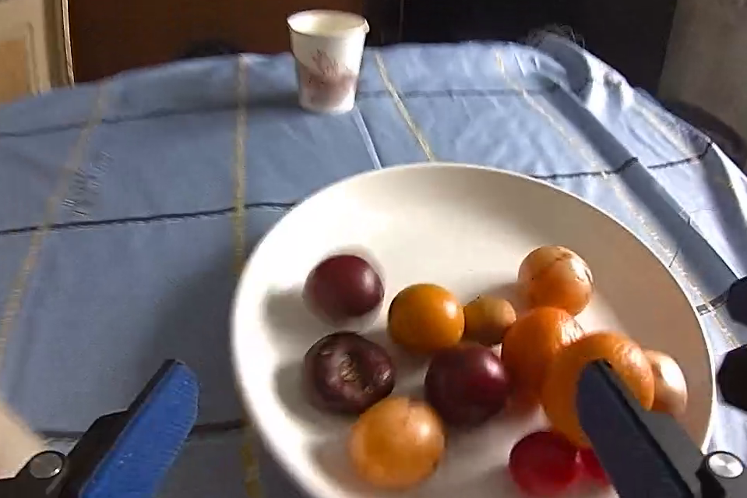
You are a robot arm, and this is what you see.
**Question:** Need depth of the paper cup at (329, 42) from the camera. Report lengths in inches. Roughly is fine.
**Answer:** ~15 inches

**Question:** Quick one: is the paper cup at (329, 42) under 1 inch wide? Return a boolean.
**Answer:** false

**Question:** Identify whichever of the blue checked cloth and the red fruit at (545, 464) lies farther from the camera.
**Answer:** the blue checked cloth

